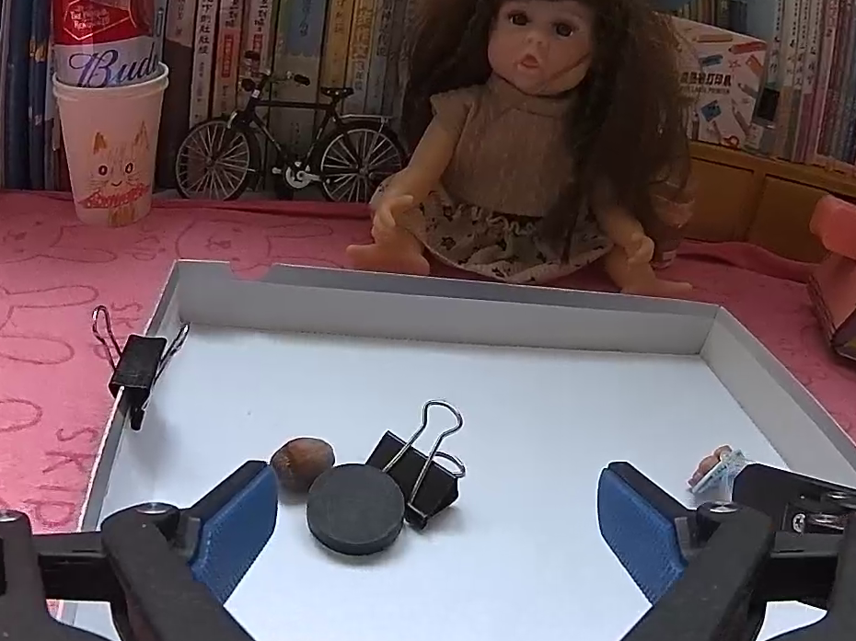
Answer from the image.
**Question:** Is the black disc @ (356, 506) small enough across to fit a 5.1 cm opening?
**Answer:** yes

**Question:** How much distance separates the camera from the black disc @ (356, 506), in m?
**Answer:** 0.224 m

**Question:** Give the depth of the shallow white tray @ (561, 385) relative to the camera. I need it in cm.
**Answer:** 33.8 cm

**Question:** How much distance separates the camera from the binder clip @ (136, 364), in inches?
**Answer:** 9.2 in

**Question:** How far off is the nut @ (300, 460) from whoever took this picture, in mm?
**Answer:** 232 mm

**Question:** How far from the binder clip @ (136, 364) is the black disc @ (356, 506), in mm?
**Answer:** 95 mm

